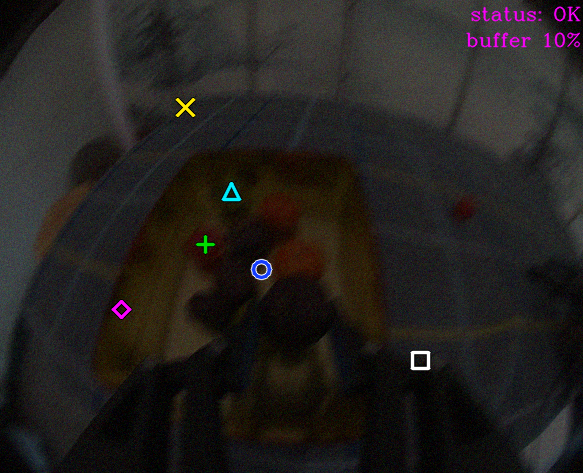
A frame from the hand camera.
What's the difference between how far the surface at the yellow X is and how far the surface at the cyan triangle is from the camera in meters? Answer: 0.831 metres
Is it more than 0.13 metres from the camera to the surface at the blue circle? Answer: yes
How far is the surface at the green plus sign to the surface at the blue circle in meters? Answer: 0.051 metres
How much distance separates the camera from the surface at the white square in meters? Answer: 0.140 metres
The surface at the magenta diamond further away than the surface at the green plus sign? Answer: no
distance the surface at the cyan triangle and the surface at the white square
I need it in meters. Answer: 0.225 metres
